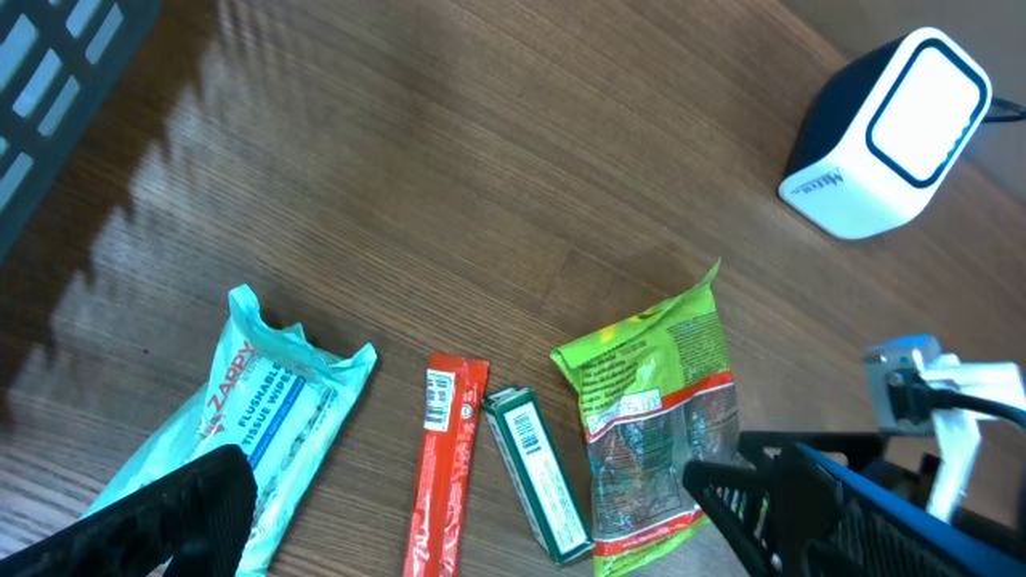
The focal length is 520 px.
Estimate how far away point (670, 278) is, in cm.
36.2
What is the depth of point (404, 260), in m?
0.301
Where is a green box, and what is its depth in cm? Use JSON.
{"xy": [557, 521], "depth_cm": 27.8}
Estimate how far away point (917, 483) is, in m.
0.234
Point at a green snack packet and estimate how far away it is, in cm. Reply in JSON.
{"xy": [646, 369], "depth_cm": 30.4}
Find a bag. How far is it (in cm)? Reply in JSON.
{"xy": [273, 403], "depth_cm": 24.1}
